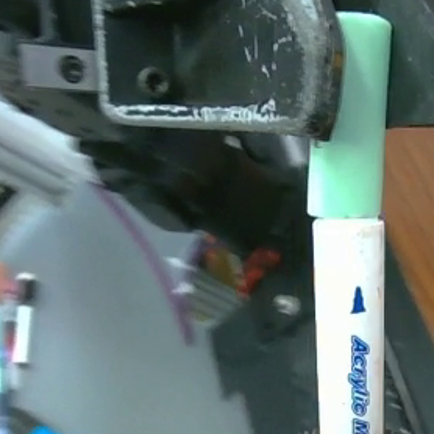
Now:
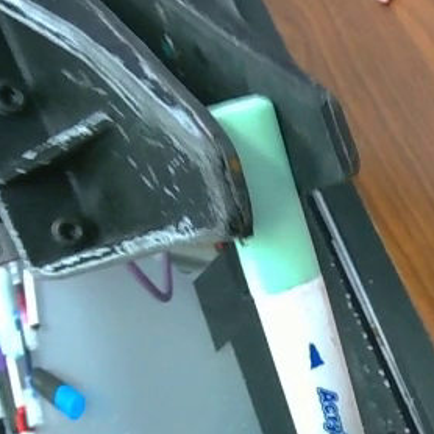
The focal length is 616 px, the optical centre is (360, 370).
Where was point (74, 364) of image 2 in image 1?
[57, 409]
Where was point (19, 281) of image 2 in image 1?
[10, 319]
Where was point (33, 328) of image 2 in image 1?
[18, 367]
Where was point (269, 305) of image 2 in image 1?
moved
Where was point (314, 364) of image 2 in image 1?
moved
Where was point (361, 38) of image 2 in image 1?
hidden
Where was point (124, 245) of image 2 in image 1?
moved
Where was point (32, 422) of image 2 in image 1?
out of view
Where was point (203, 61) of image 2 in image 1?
moved
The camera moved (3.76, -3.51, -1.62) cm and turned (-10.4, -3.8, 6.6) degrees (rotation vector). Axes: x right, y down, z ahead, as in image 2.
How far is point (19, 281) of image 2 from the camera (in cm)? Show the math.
Same point in image 1: (10, 319)
Lens distortion: too large to triangulate
Estimated depth ~ 68.6 cm
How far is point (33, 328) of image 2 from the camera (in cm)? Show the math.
Same point in image 1: (18, 367)
Lens distortion: small
Corrected for the turn = (18, 367) rotated by (10.4, 3.8, -6.6) degrees = (62, 293)
Shift in y = 293 - 328 = -35 px
Pixels from centre = 293 - 370 = -77 px
Depth = (focal length * move down - pixels from centre * move ahead) / shift = (616 * (-3.51) - (-77) * (-1.62)) / (-35) = (-2162.16 - 124.74) / (-35) = -2286.9 / (-35) = 65.3 cm
